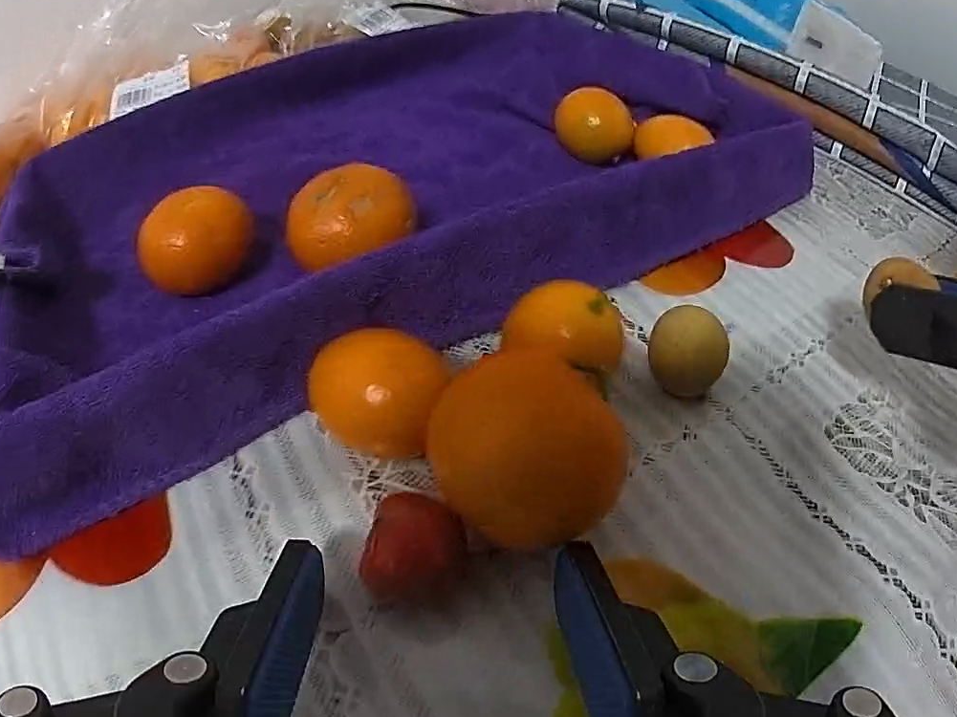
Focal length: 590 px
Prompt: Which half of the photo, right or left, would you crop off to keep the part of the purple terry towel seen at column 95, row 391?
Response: right

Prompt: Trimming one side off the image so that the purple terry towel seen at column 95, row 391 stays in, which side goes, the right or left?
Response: right

